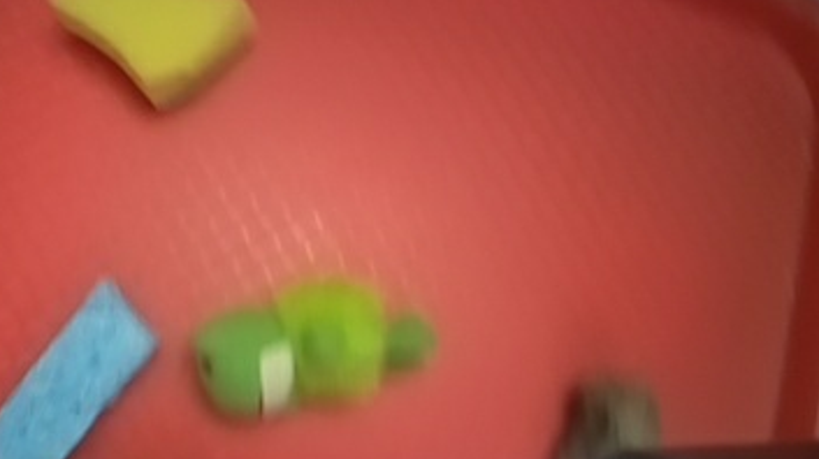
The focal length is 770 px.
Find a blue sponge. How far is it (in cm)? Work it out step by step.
Location: (107, 341)
Edge pixels: (33, 367), (96, 419)
Apparent size = √((96 - 33)² + (419 - 367)²) = 82 px
Physical size ≈ 2.5 cm
Distance from the camera = focal length · physical size / apparent size = 770 · 2.5 / 82 = 23.5 cm
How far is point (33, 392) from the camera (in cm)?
22.9
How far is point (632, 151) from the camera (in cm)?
27.5
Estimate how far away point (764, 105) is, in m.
0.28
